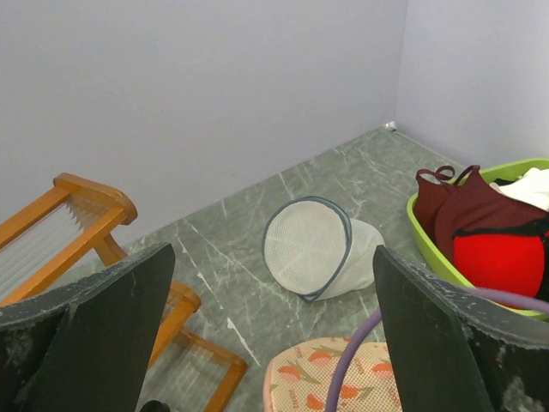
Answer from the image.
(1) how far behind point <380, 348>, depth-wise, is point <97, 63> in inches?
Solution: The front-to-back separation from point <380, 348> back to point <97, 63> is 3.5 in.
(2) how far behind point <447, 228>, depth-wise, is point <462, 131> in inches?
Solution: The front-to-back separation from point <447, 228> back to point <462, 131> is 9.7 in.
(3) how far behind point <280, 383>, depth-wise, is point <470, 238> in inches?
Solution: The front-to-back separation from point <280, 383> back to point <470, 238> is 4.3 in.
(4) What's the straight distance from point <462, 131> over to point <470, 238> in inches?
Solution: Straight-line distance, point <462, 131> to point <470, 238>: 14.7 in.
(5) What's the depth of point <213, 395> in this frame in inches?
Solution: From the viewpoint of this photo, point <213, 395> is 20.0 in away.
